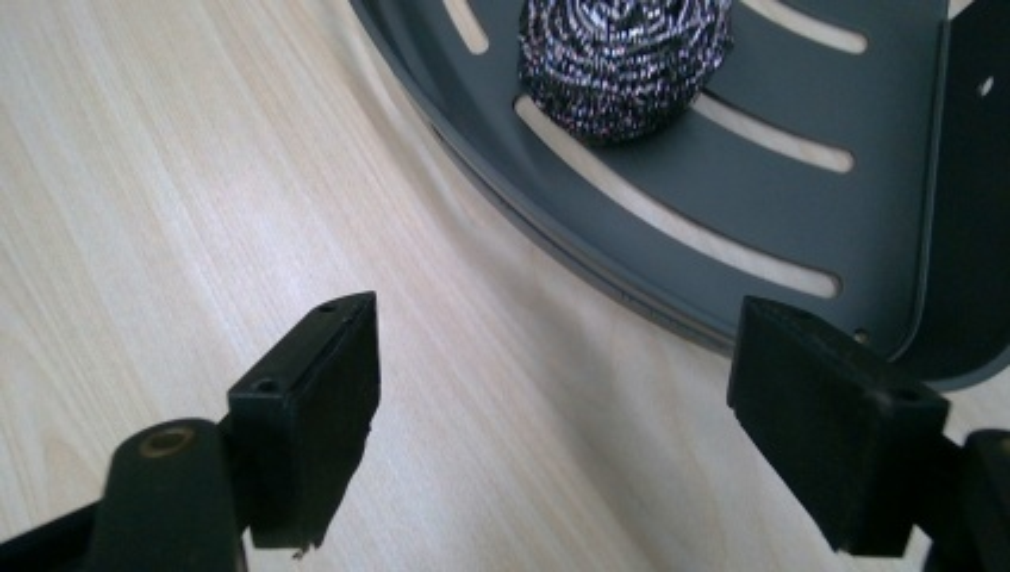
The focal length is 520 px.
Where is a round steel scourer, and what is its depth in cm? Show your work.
Pixel: (618, 56)
Endpoints: (520, 71), (711, 71)
Size in pixels = 711 - 520 = 191 px
Real size: about 5.3 cm
Depth = focal length * real size / size in pixels = 520 * 5.3 / 191 = 14.4 cm
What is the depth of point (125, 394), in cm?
17.5
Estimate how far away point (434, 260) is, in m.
0.17
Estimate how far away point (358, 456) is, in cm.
8.8
